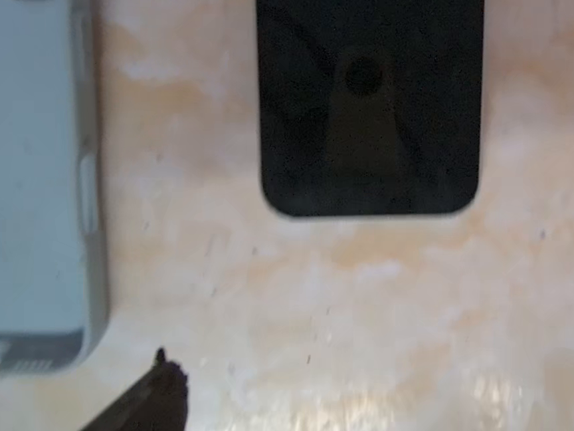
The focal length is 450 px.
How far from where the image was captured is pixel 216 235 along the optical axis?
0.164 m

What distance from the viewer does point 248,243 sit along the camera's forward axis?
0.534 ft

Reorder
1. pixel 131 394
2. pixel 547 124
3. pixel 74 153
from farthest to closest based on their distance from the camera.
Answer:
pixel 74 153
pixel 547 124
pixel 131 394

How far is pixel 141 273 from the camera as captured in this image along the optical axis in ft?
0.559

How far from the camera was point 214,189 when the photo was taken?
0.160 m

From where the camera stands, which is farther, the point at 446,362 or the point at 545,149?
the point at 446,362

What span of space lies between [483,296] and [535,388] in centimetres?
4.0

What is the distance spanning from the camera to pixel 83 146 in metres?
0.159

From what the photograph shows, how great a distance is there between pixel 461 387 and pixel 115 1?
170mm

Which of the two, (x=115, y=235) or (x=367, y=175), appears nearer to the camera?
(x=367, y=175)

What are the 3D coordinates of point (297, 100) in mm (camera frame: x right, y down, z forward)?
(4, -34, 139)

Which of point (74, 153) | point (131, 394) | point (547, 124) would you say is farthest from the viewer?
point (74, 153)

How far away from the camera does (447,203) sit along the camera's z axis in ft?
0.466

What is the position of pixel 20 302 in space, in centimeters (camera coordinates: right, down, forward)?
(-8.2, 2.4, 17.8)

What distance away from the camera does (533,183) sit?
143 millimetres

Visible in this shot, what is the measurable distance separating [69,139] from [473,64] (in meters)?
0.130

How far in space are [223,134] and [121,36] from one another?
4.2 centimetres

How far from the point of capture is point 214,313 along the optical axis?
0.560 feet

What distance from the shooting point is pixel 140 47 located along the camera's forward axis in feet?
0.498

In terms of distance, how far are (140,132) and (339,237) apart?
72 mm

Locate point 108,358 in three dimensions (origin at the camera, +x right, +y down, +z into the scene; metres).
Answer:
(-0.056, 0.043, 0.180)

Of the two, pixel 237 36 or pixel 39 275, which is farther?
pixel 39 275
